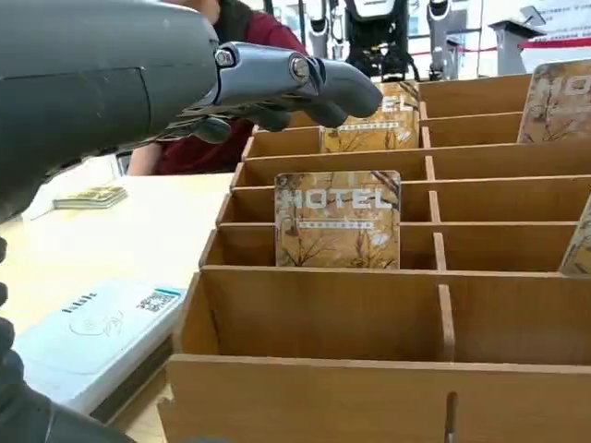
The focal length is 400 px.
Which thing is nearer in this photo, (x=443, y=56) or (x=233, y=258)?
(x=233, y=258)

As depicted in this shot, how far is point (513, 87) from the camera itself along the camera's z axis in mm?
220

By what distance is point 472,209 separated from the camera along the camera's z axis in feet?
0.579

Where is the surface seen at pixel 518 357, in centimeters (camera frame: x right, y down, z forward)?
(8.3, 5.1, 15.0)

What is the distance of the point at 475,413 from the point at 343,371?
0.138 ft

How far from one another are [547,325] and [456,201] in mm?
60

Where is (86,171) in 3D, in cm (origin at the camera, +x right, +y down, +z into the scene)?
(-31.4, -7.6, 57.9)

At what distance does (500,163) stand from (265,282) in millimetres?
123

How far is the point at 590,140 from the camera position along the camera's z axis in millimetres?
178

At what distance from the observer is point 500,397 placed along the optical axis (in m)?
0.118

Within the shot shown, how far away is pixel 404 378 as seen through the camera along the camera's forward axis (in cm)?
12.0

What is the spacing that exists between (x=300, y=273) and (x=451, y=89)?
149mm

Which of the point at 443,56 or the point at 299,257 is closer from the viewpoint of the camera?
the point at 299,257

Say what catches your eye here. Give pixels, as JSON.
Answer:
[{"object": "white card sensor", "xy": [100, 327]}]

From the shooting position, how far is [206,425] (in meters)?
0.142

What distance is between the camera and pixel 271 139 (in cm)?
23.7

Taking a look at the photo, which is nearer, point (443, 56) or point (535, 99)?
point (535, 99)

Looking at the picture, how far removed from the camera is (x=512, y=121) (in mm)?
203
